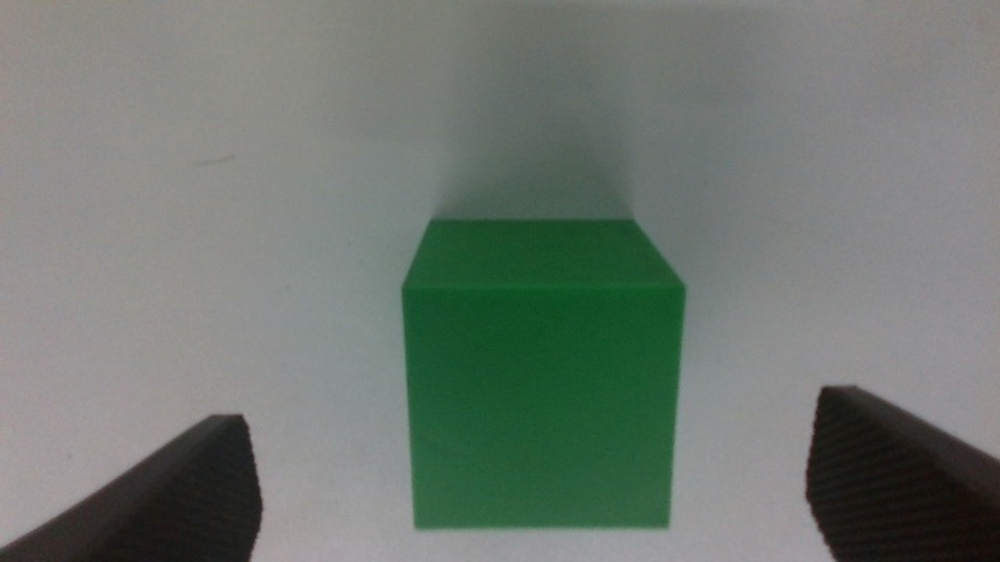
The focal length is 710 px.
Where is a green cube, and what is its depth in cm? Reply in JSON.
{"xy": [544, 375], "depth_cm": 13.2}
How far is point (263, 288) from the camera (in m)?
0.174
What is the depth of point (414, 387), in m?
0.132
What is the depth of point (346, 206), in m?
0.168
